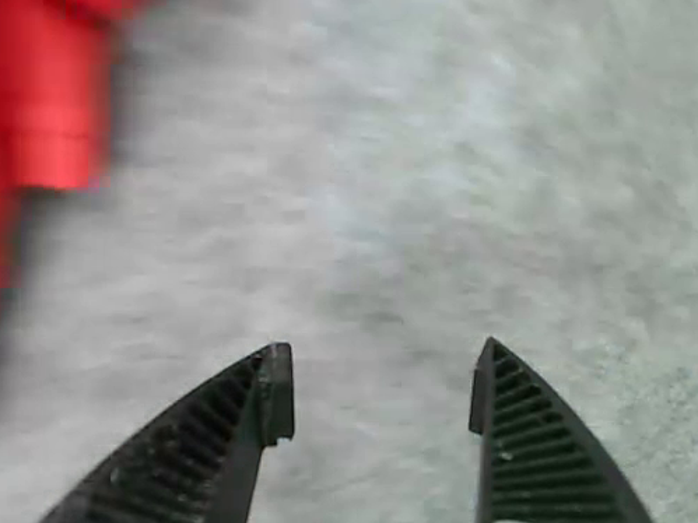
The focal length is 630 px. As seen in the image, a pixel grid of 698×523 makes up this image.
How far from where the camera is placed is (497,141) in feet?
0.52

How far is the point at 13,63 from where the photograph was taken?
0.13 meters

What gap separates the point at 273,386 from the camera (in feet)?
0.40

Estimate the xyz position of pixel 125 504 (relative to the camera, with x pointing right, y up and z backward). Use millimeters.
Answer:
(-31, -33, -86)

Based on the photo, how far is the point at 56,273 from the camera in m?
0.16

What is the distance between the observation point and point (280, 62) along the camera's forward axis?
15.4 cm

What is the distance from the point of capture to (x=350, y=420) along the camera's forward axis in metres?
0.17

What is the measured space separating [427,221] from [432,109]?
0.03 m

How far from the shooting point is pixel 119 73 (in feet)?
0.50

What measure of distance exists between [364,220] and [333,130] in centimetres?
2.4

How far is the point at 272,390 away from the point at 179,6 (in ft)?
0.31

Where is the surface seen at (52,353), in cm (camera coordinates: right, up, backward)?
(-7.5, -2.3, -15.8)

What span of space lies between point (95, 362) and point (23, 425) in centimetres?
2.5

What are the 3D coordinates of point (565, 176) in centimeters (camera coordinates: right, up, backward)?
(5.4, 2.1, -16.0)

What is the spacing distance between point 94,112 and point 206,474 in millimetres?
87

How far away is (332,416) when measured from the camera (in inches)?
6.60

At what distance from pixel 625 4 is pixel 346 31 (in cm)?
6.8

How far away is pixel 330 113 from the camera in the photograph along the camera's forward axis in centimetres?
15.6
